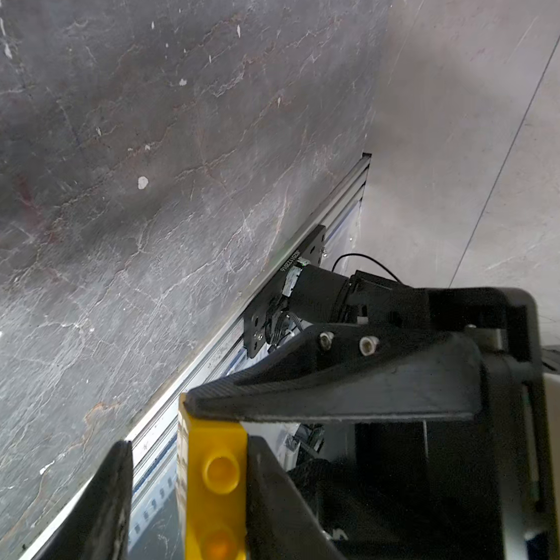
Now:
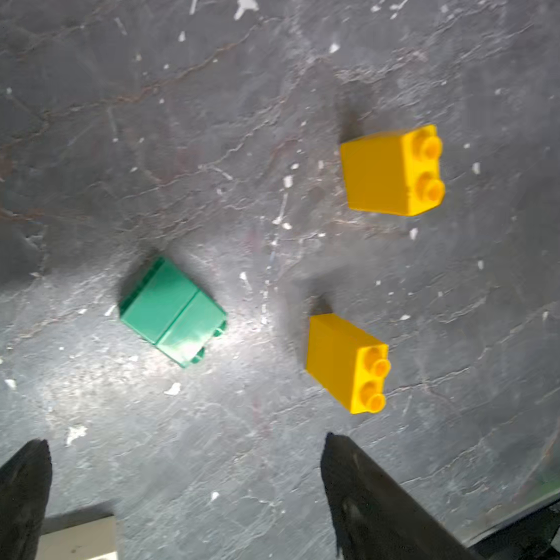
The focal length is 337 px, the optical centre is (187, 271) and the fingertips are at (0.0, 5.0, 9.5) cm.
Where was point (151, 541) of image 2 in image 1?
out of view
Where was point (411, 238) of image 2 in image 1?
out of view
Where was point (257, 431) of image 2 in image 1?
[37, 235]
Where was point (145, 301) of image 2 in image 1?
out of view
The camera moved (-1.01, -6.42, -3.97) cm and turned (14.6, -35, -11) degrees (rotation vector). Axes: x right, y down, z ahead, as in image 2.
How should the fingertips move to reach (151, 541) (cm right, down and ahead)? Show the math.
Same point in image 1: out of view, so can't triangulate
Depth by eye ≈ 19.1 cm
Right of the camera ≈ -2.0 cm
Down from the camera ≈ 14.4 cm
Offset = (right, down, depth) − fingertips = (-2.0, 14.4, 19.1) − (0.0, 5.0, 9.5) = (-2.0, 9.4, 9.6) cm
Between the fingers? no
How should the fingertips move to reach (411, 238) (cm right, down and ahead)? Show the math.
Same point in image 1: out of view, so can't triangulate
Depth by eye ≈ 19.0 cm
Right of the camera ≈ 12.6 cm
Down from the camera ≈ -1.7 cm
Offset = (right, down, depth) − fingertips = (12.6, -1.7, 19.0) − (0.0, 5.0, 9.5) = (12.6, -6.7, 9.5) cm
Between the fingers? no
